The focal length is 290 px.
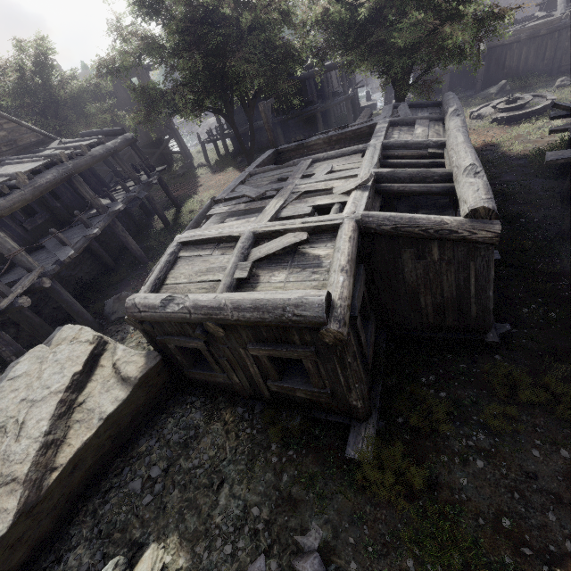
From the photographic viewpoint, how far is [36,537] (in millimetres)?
4973

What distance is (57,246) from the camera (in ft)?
34.9

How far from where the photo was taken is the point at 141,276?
1334 centimetres

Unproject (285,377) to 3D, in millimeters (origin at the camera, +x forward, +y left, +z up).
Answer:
(5785, -9, -1871)

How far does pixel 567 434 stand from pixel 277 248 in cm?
589

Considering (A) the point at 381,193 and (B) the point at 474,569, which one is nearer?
(B) the point at 474,569

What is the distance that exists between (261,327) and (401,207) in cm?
905

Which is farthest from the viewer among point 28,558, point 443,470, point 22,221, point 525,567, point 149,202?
point 149,202

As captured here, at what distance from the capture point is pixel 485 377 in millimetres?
5742

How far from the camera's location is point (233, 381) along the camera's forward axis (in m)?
6.42

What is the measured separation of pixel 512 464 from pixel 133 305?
7.40 metres

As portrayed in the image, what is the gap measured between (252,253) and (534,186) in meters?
11.6

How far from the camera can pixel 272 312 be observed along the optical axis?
4.46 metres

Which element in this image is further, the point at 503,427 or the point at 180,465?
the point at 180,465

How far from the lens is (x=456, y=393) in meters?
5.70

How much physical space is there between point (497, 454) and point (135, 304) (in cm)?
718

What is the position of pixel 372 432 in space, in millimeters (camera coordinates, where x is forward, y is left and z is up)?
(5398, -1645, -2775)

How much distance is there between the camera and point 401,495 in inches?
177

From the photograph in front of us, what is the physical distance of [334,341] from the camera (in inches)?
170

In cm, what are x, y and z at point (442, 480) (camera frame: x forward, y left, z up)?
(471, -260, -322)

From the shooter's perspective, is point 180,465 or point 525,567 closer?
point 525,567

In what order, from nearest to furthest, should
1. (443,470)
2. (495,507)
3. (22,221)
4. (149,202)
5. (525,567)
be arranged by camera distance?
1. (525,567)
2. (495,507)
3. (443,470)
4. (22,221)
5. (149,202)

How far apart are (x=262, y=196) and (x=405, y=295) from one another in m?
4.61
